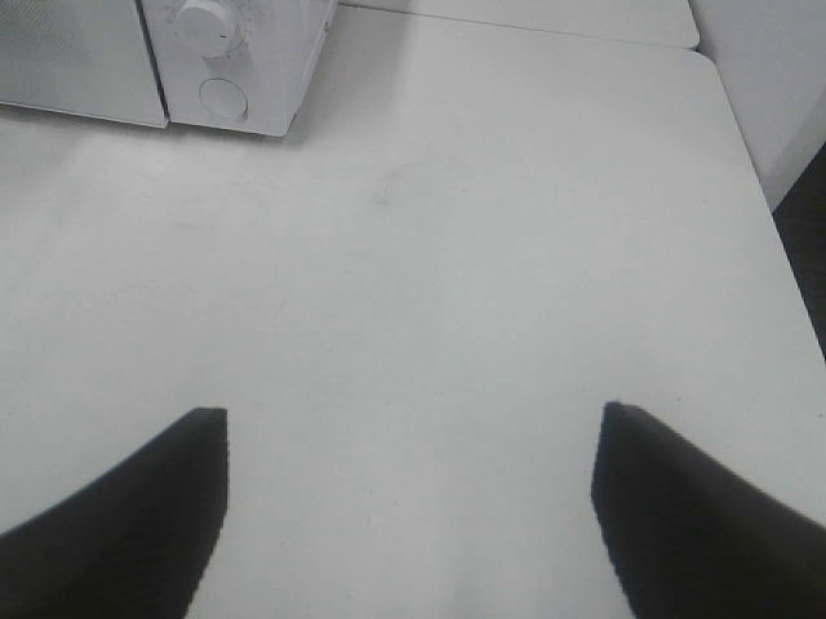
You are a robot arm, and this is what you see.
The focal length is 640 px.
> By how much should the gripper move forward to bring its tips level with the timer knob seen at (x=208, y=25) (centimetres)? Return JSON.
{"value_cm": 35.9}
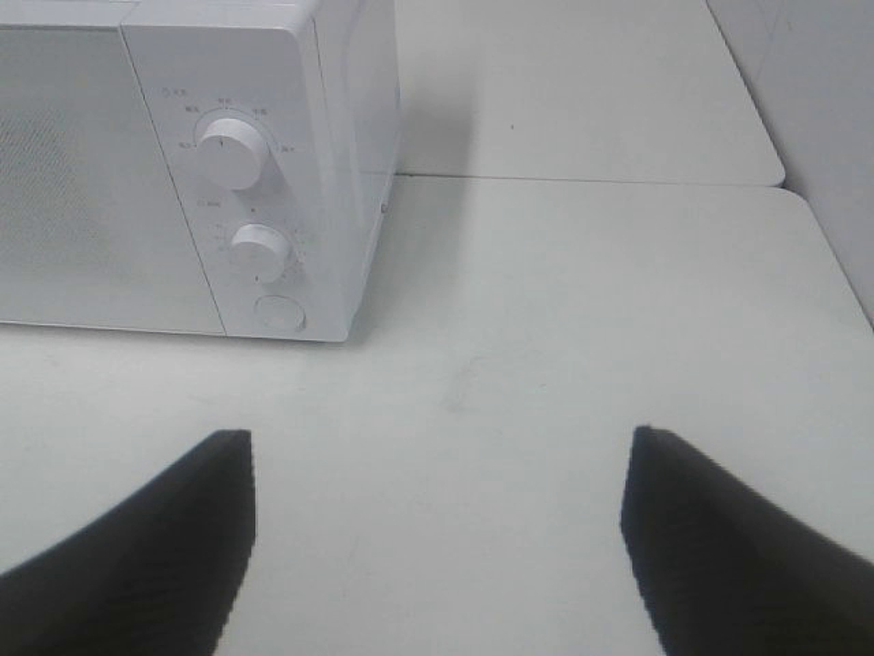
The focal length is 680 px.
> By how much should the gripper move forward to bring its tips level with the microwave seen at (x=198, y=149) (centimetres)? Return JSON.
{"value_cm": 28.5}
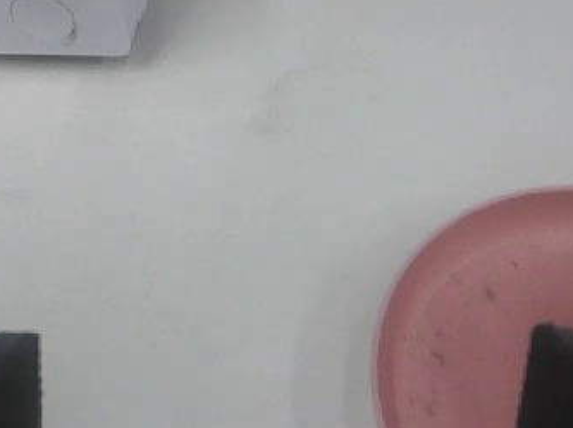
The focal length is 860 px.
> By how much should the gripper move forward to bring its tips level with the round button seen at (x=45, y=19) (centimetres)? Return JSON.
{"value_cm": 38.8}
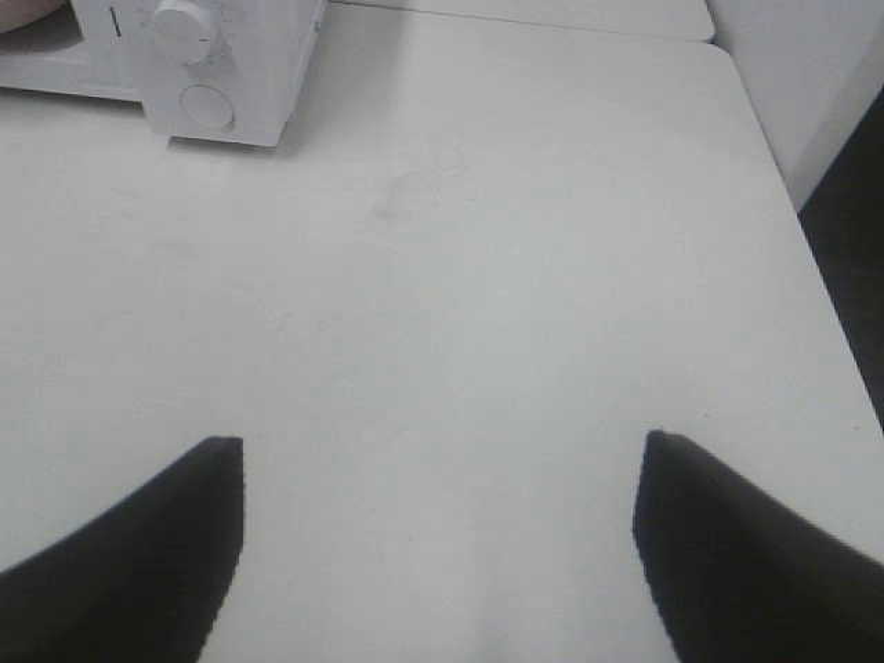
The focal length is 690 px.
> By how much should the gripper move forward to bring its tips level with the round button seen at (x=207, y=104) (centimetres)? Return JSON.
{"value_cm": 40.0}
